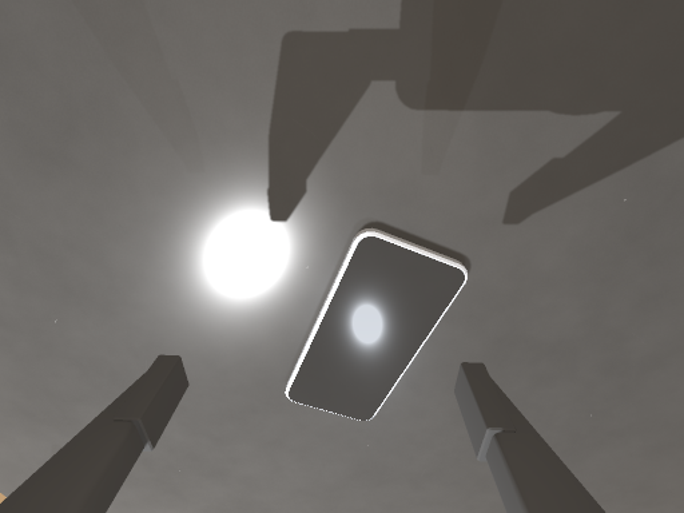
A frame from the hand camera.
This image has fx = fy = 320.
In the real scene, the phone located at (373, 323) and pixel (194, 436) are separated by 19.4 cm, point to point.
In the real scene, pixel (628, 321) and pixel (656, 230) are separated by 6.4 cm, point to point.
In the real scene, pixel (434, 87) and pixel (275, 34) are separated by 7.5 cm, point to point.
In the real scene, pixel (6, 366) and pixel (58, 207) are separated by 15.3 cm, point to point.
